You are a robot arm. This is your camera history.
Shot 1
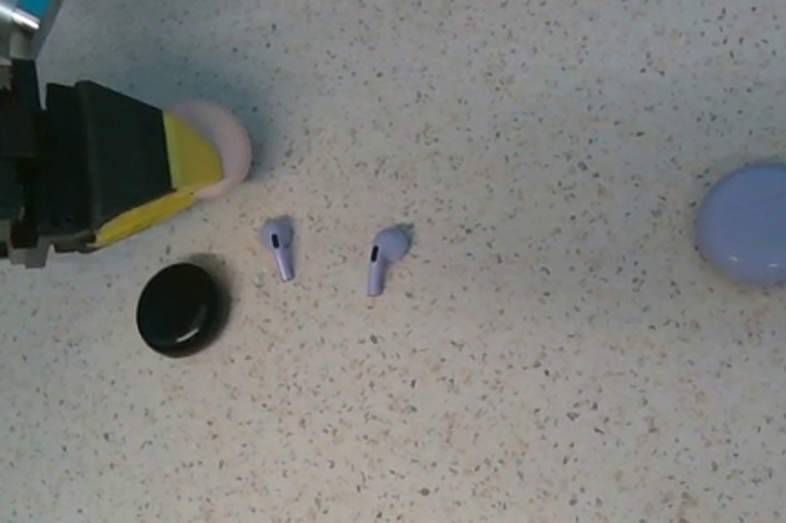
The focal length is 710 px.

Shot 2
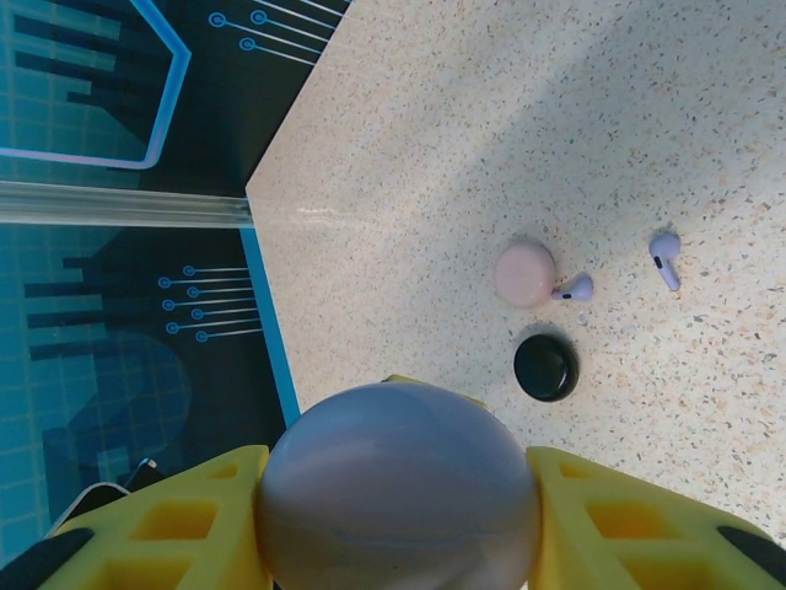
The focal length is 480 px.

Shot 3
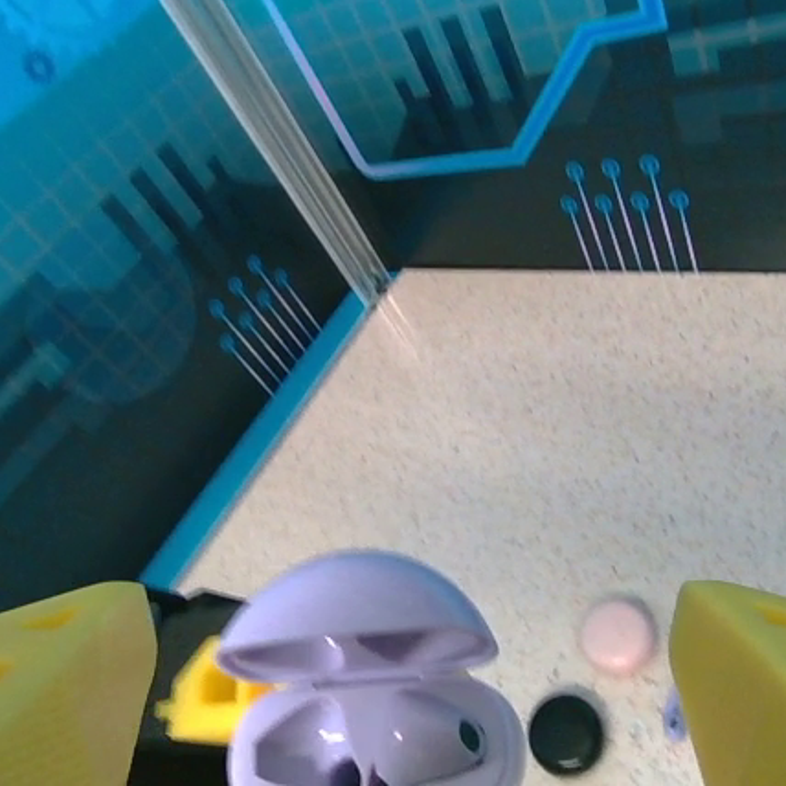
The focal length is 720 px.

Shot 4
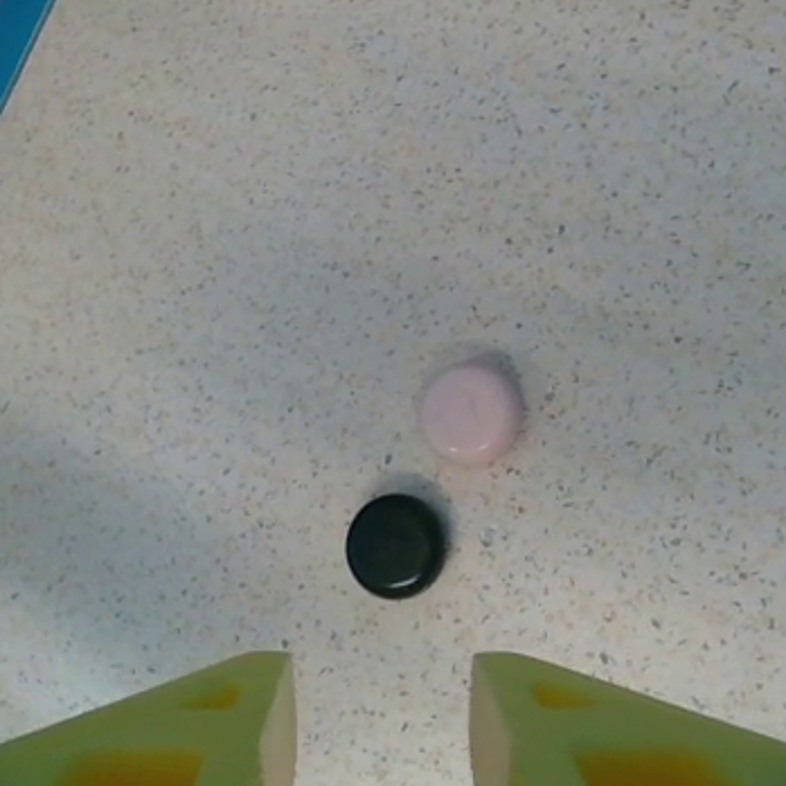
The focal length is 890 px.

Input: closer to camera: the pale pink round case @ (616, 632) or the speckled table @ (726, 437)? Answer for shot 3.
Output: the pale pink round case
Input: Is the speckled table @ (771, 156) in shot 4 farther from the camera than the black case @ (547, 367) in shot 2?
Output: yes
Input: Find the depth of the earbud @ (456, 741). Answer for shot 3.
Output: 0.112 m
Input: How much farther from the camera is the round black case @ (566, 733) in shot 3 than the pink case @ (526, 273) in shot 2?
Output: 0.096 m
